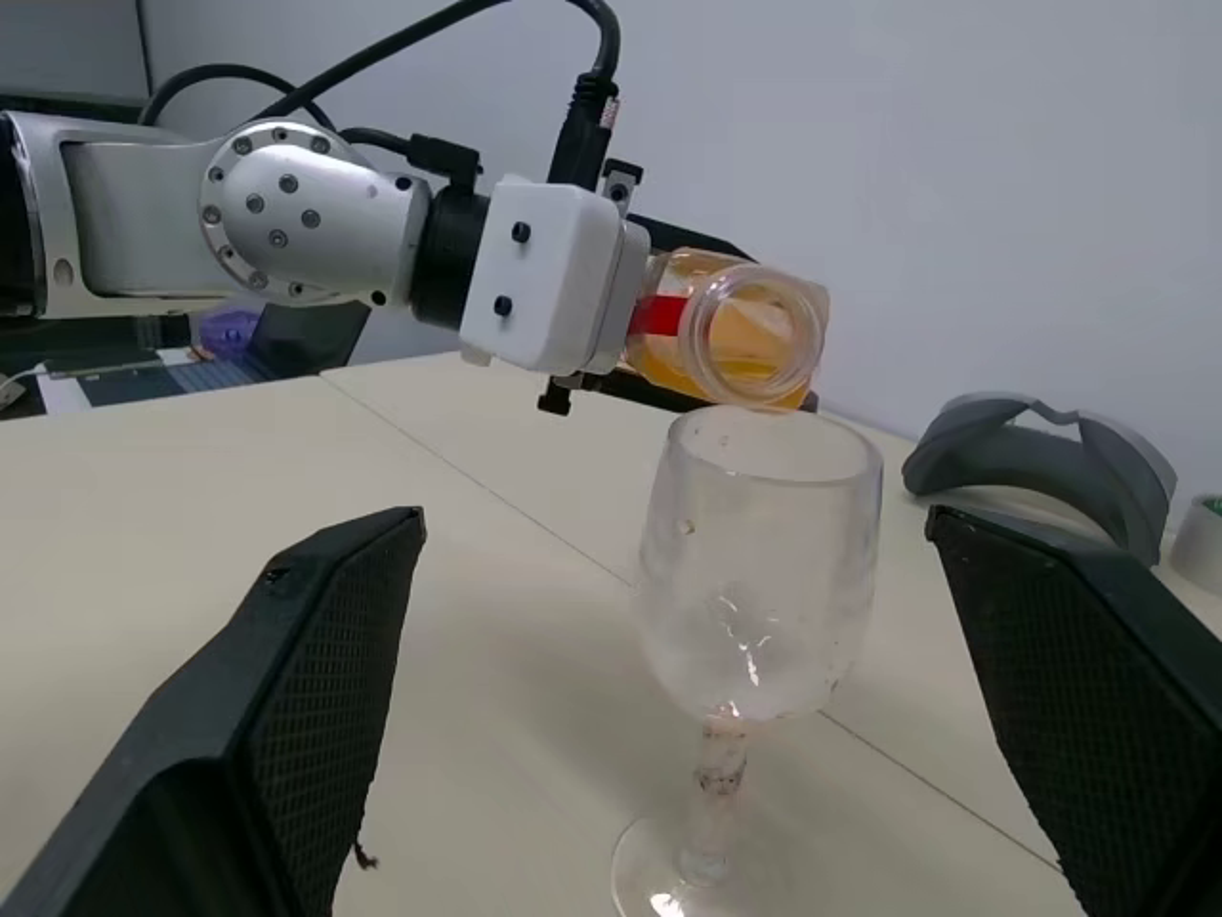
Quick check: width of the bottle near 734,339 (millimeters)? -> 53 mm
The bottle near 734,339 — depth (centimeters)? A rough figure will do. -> 21 cm
